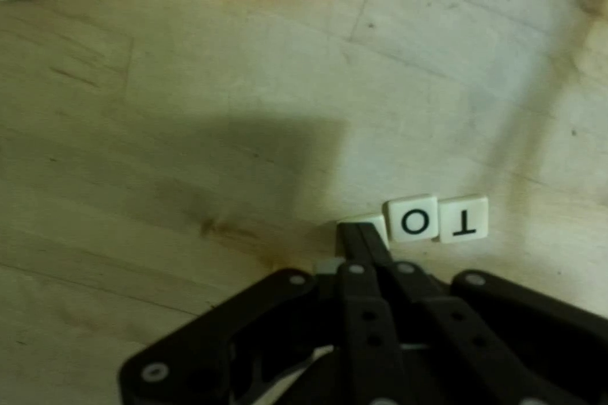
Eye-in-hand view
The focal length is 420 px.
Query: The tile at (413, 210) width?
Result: Approximately 1.9 centimeters.
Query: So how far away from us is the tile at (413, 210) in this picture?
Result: That's 16.8 centimeters.
